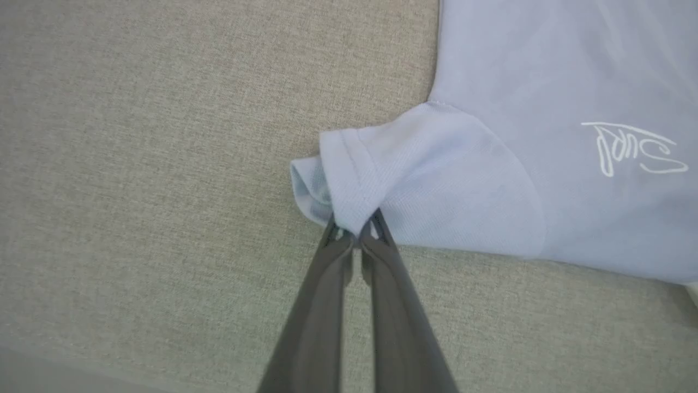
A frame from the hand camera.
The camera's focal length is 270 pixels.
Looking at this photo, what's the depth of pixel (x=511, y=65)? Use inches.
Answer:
~6.5 inches
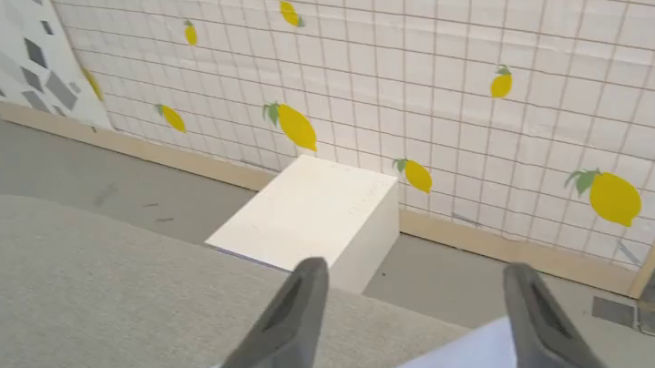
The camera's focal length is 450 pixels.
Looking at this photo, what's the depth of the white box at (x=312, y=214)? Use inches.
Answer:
~31.4 inches
